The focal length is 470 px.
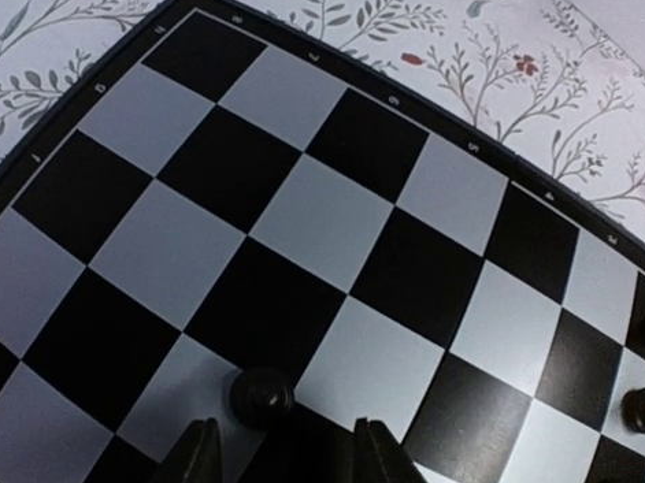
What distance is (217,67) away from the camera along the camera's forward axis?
0.14m

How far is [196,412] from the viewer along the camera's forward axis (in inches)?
4.22

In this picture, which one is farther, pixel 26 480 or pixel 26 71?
pixel 26 71

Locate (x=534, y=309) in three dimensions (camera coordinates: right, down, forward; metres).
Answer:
(0.066, 0.022, 0.135)

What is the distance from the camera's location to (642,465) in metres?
0.12

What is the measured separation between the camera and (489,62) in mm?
192

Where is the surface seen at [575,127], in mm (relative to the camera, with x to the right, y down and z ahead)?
(118, -50, 190)

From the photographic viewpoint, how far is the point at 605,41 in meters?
0.22

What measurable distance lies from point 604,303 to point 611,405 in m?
0.04

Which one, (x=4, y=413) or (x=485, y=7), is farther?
(x=485, y=7)

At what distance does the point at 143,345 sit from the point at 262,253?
0.04 m

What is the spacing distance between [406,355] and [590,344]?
0.07 meters

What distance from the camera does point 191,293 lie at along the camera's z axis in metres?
0.12

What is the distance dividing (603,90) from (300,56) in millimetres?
164

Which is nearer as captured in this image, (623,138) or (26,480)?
(26,480)

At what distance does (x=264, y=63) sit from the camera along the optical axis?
0.15 metres

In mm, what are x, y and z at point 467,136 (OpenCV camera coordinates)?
(50, -36, 153)

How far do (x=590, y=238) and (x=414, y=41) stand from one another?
4.29 inches

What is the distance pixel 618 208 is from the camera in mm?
179

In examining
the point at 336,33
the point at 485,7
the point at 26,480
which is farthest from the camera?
the point at 485,7

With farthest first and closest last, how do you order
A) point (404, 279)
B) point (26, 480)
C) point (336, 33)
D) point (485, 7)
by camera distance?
point (485, 7), point (336, 33), point (404, 279), point (26, 480)

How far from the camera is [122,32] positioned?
0.16 meters

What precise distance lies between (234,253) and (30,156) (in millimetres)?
70
